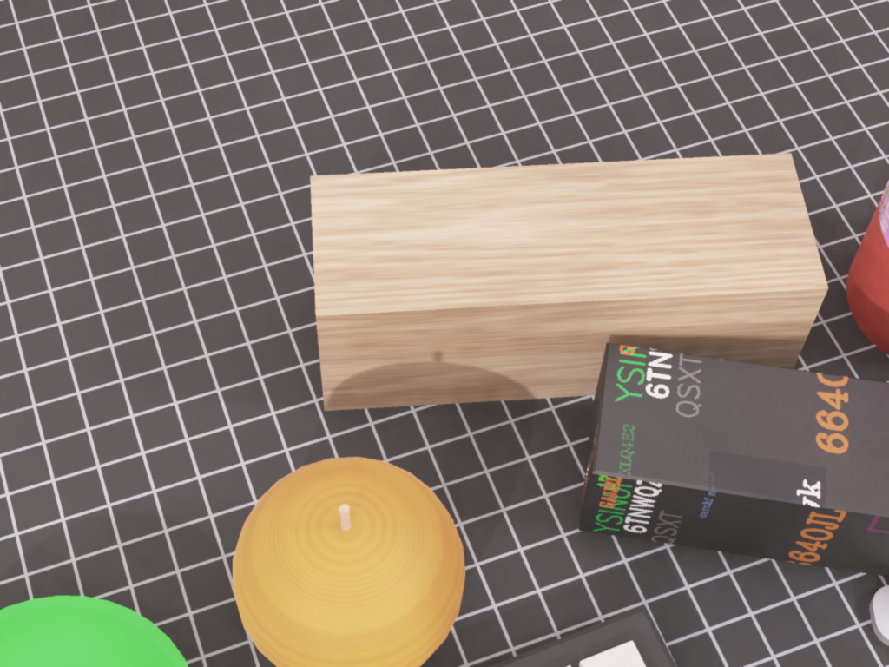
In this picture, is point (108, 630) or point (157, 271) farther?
point (157, 271)

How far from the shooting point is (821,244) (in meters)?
0.493

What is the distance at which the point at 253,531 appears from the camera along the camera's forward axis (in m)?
0.376

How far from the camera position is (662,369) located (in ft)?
1.372

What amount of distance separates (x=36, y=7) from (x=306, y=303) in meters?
0.173

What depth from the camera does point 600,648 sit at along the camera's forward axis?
0.397 m

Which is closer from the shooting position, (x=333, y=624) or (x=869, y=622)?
(x=333, y=624)

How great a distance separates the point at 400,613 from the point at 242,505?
8.7 centimetres

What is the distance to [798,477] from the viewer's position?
0.400 m

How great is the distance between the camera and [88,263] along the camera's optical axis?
1.577ft

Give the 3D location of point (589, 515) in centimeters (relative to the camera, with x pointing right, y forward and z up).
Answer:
(4.3, 42.1, -5.3)

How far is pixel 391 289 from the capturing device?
41.2cm

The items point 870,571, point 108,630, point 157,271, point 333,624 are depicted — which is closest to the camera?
point 333,624

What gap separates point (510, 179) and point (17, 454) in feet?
0.569

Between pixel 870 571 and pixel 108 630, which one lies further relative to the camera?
pixel 870 571

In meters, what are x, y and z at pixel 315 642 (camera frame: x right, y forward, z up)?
(-0.033, 0.363, -0.078)

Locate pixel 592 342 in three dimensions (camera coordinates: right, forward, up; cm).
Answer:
(4.4, 43.1, -0.3)

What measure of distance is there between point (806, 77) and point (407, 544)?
267mm

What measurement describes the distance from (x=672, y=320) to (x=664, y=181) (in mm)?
44

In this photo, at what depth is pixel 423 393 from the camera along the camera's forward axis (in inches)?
17.64

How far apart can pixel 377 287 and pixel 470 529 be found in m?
0.079

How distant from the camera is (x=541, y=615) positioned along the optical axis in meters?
0.417

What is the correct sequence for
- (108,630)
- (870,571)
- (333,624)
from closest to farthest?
(333,624) → (108,630) → (870,571)
